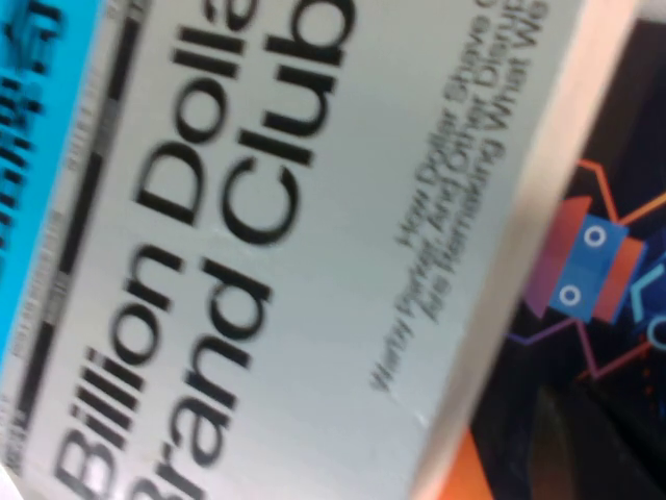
Depth check: is the spot at (589, 457) in front of the spot at (631, 219) from the camera's point of view?
yep

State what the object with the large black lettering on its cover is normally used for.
It is a book, normally used for reading.

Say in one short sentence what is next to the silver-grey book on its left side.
A bright blue item with dark lettering is next to the silver-grey book on its left.

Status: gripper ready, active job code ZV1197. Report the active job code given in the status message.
ZV1197

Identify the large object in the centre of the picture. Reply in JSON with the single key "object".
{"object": "book"}

Camera-to-point at (614, 272) range (centimeters)? No need to be exact.
12 centimeters

